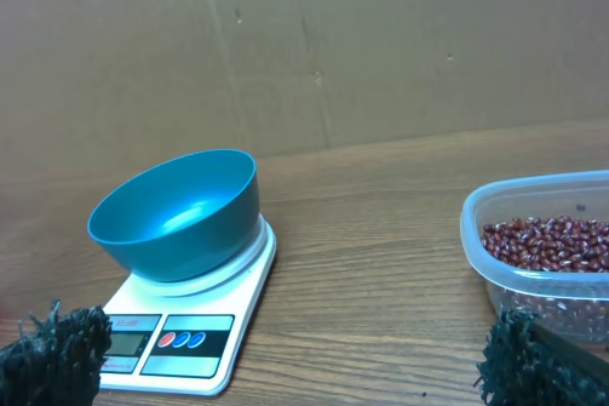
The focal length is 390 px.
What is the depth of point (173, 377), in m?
0.300
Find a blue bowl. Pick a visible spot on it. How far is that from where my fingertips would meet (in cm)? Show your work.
Where the fingertips would meet: at (300, 331), depth ≈ 9.5 cm
Blue bowl: at (172, 198), depth ≈ 46.1 cm
Ahead = object depth - fingertip depth = 46.1 - 9.5 = 36.6 cm
Right of the fingertips ≈ -15.1 cm
Down from the fingertips ≈ -2.1 cm
Straight-line distance = √(ahead² + right² + down²) = √(36.6² + (-15.1)² + (-2.1)²) = 39.6 cm
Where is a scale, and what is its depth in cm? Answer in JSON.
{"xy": [179, 320], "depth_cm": 34.3}
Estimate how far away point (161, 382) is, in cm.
29.9
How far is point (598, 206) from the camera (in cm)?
30.1
